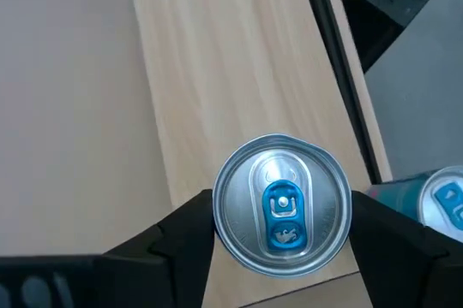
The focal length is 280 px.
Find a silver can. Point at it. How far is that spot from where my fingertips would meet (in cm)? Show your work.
Where the fingertips would meet: pixel (283, 202), depth ≈ 10.9 cm
Silver can: pixel (281, 195), depth ≈ 9.9 cm
Ahead = object depth - fingertip depth = 9.9 - 10.9 = -1.0 cm
Right of the fingertips ≈ -0.2 cm
Down from the fingertips ≈ -0.4 cm
Straight-line distance = √(ahead² + right² + down²) = √((-1.0)² + (-0.2)² + (-0.4)²) = 1.1 cm
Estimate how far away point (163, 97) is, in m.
0.29
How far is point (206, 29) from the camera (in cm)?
31.6
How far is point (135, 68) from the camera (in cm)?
34.4
